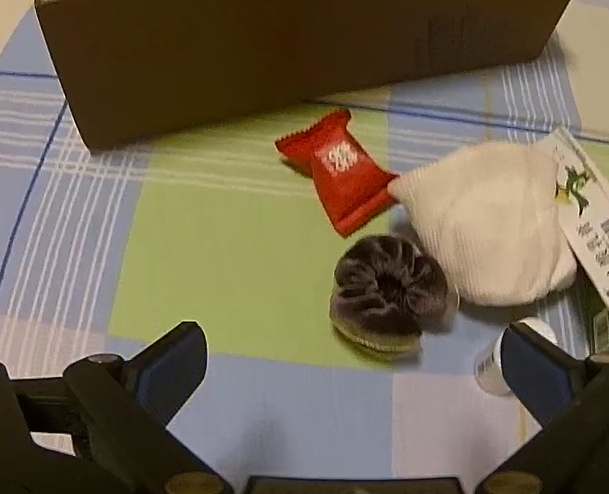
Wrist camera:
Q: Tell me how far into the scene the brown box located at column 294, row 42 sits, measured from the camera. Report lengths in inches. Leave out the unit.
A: 11.5
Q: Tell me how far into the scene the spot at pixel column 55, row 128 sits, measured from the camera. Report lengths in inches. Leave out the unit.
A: 12.8
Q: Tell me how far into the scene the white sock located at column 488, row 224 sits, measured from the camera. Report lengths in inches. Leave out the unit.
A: 10.1
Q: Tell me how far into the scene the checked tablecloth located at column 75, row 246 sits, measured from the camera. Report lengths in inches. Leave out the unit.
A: 11.5
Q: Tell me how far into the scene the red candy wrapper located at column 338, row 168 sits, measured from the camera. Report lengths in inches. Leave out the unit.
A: 11.9
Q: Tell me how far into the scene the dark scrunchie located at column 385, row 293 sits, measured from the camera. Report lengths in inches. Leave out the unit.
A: 10.4
